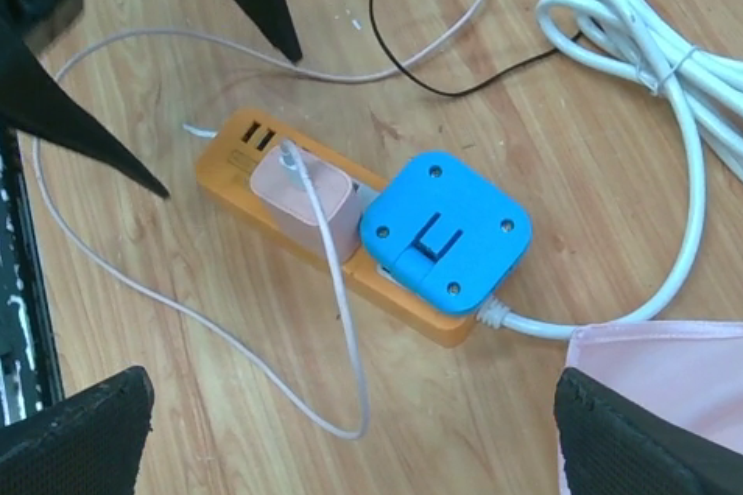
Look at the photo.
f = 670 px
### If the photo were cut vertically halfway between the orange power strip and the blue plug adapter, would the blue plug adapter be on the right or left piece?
right

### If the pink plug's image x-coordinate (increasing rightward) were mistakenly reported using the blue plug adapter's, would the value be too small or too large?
too large

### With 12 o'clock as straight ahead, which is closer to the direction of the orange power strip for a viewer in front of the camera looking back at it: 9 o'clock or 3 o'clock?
3 o'clock

